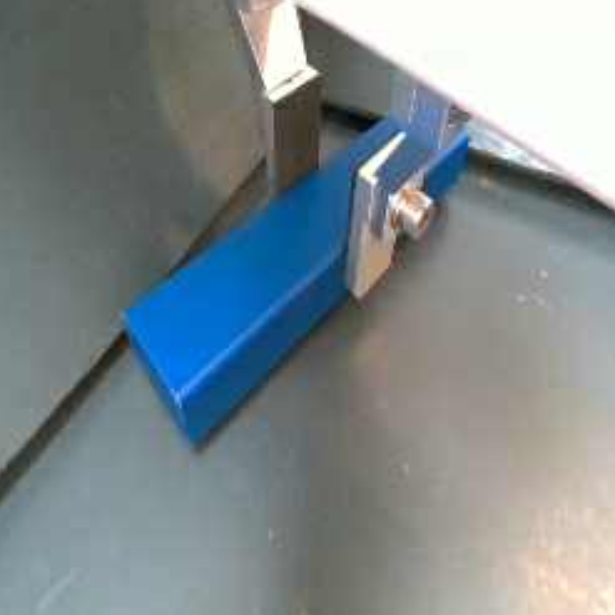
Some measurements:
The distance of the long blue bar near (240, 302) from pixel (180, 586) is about 7 centimetres.
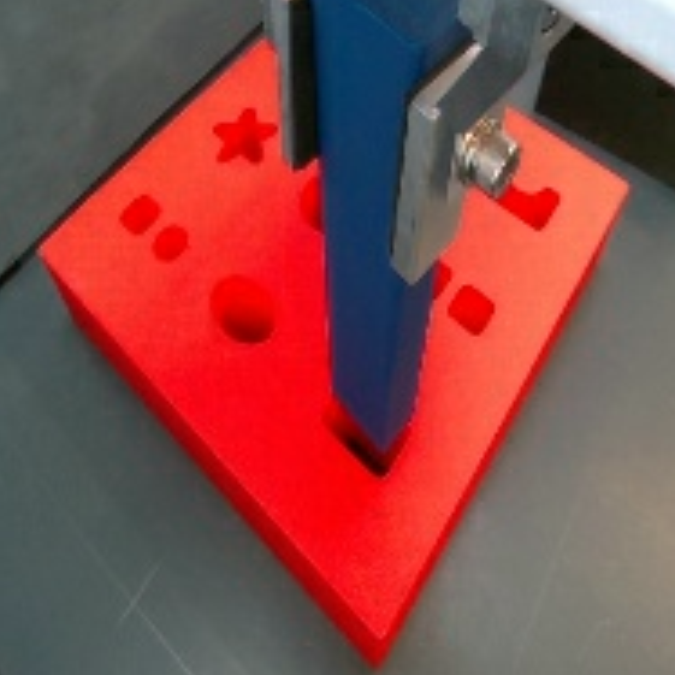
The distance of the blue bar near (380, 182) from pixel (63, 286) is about 22 centimetres.
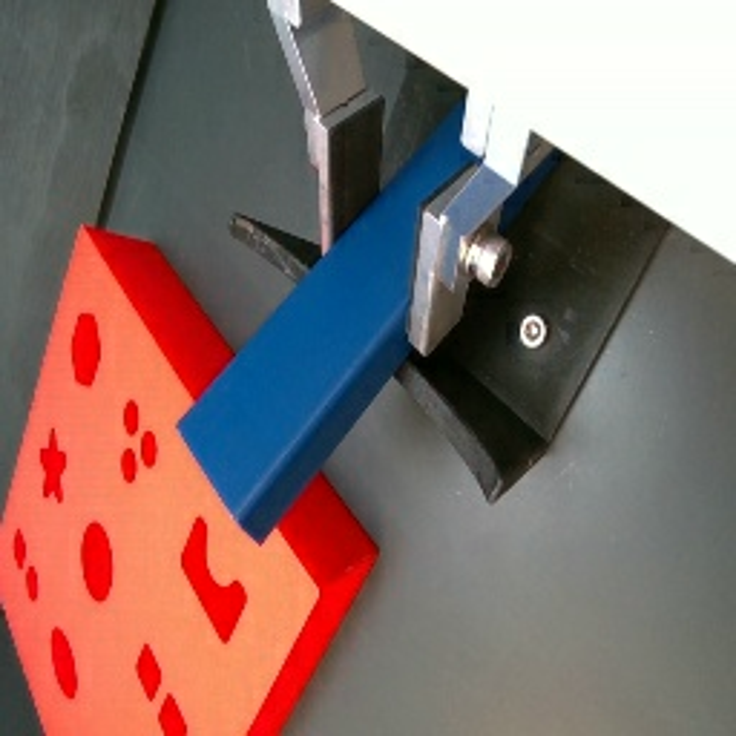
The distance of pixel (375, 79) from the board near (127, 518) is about 22 centimetres.
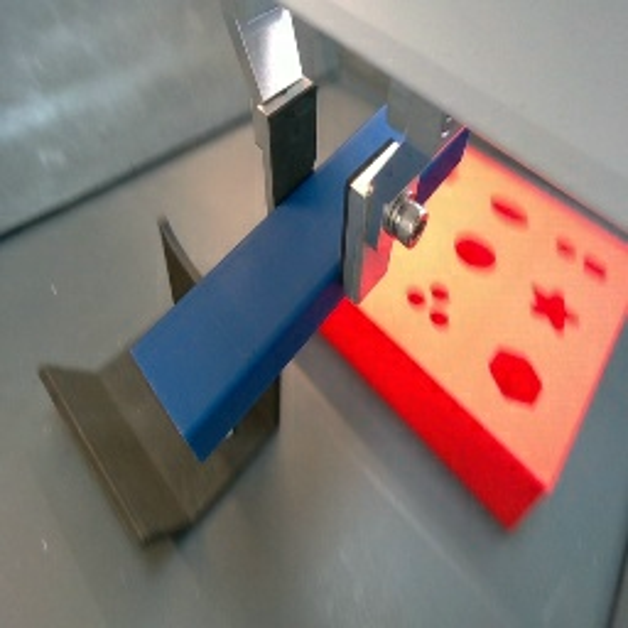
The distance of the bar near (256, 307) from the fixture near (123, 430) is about 17 centimetres.
